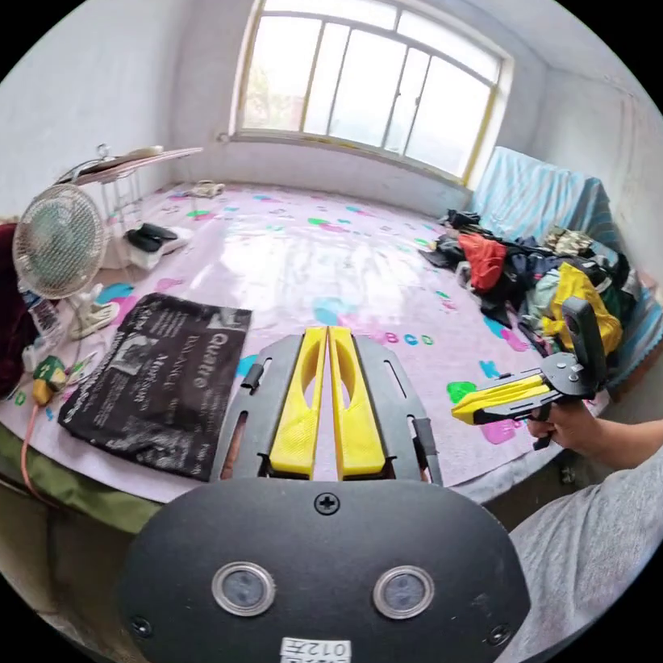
Determine whether the surface at (361, 439) is positioned farther from the camera than the surface at (362, 348). Yes or no?

No

Determine whether the surface at (144, 177) is positioned farther from the camera than the surface at (477, 160). Yes or no?

No

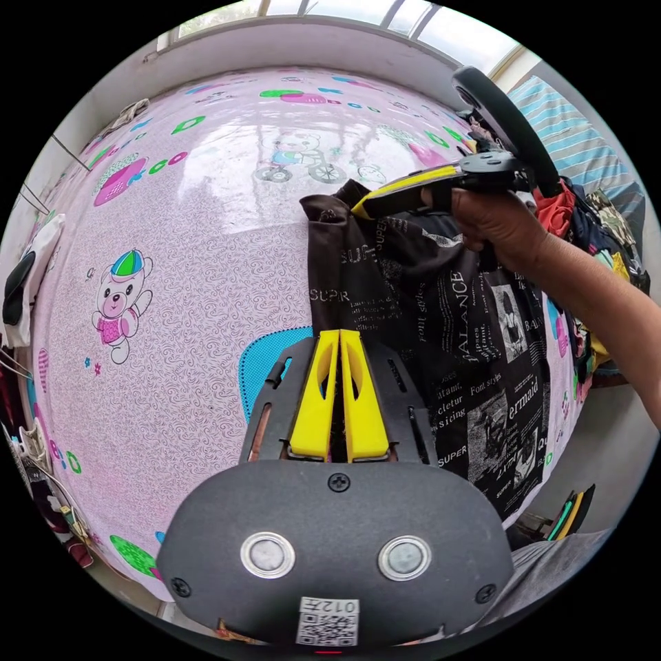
Determine whether the surface at (410, 447) is positioned farther from the camera than the surface at (212, 325). Yes or no?

No

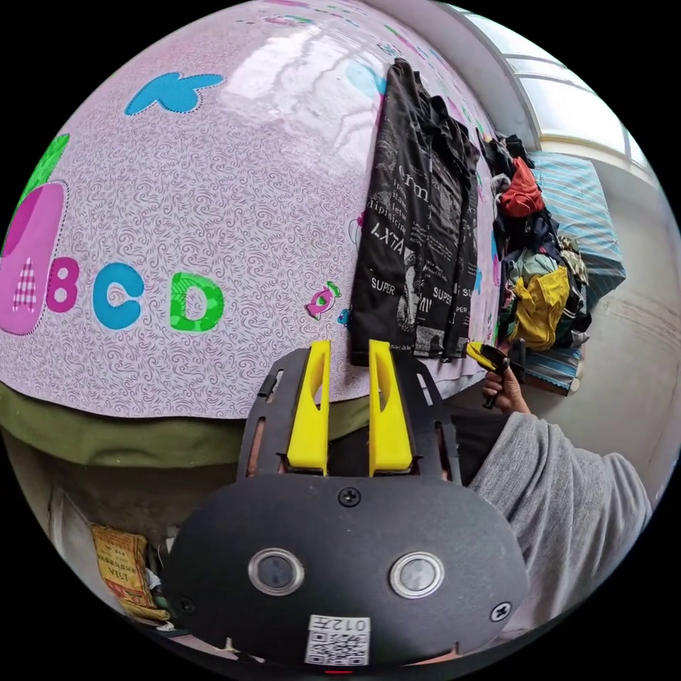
Determine whether the surface at (222, 296) is positioned farther from the camera than the surface at (403, 367). Yes or no?

Yes

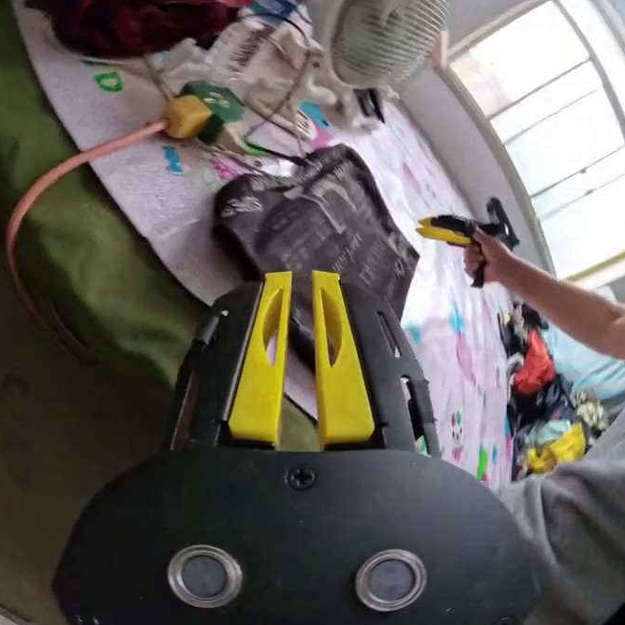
Determine whether the surface at (220, 288) is positioned farther from the camera than the surface at (510, 178). Yes or no?

No

